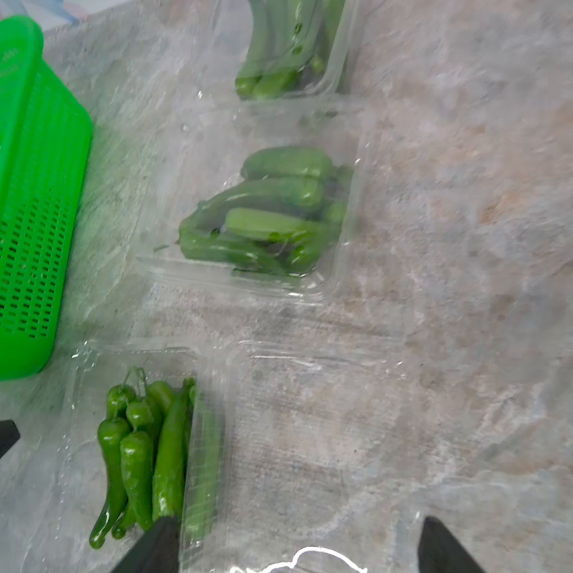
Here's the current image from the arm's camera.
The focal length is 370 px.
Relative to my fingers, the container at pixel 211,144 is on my left.
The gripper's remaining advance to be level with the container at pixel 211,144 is 0.349m.
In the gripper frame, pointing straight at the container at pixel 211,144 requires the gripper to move up.
